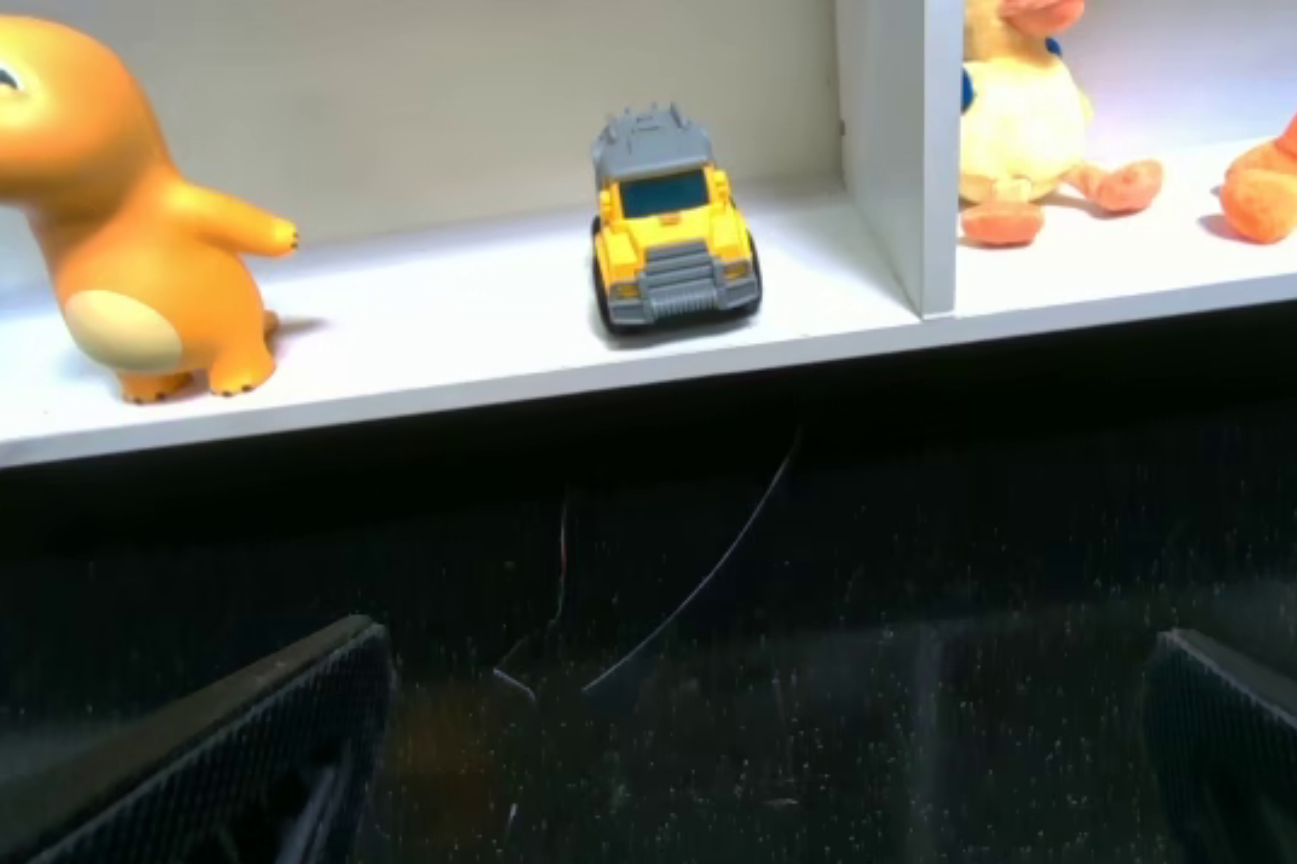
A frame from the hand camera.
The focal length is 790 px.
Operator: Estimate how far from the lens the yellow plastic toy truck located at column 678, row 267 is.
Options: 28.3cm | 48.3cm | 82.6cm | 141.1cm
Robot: 28.3cm
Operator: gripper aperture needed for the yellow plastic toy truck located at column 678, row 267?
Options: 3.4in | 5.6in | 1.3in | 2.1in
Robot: 2.1in
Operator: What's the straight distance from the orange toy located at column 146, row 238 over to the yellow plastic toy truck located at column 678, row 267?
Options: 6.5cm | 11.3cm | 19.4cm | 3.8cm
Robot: 19.4cm
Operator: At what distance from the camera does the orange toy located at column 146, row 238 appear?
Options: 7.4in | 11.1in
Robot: 11.1in
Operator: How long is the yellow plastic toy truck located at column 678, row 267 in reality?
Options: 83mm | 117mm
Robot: 83mm
